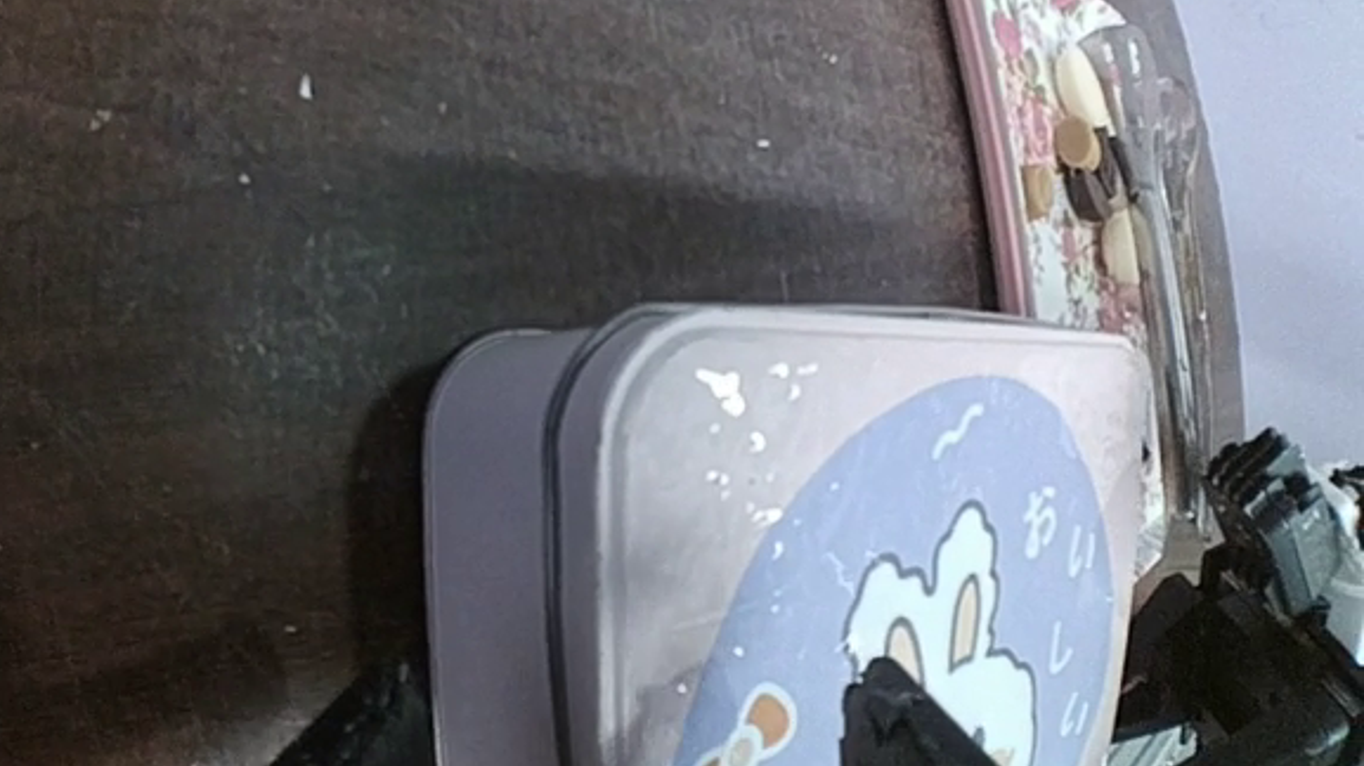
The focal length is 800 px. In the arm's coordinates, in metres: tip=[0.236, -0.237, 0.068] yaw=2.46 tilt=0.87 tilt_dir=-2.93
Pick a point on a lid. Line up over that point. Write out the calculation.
Lid: at (868, 502)
Where the gripper would land: (625, 696)
Offset right in the image ~ 0.049 m
Offset up in the image ~ 0.024 m
Image right, in the arm's axes = (cos(yaw), sin(yaw)) = (cos(2.46), sin(2.46)) = (-0.777, 0.630)
Image up, in the arm's axes = (-sin(yaw), cos(yaw)) = (-0.630, -0.777)
Move = offset right * image right + offset up * image up = 0.049 * (-0.777, 0.630) + 0.024 * (-0.630, -0.777) = (-0.053, 0.012) m
Target = tip + move = (0.236, -0.237) + (-0.053, 0.012) = (0.183, -0.225) m
Distance to move = sqrt((-0.053)**2 + 0.012**2) = 0.054 m
Lined up before the move (within 0.02 m)? 0.054 >= 0.02, so no
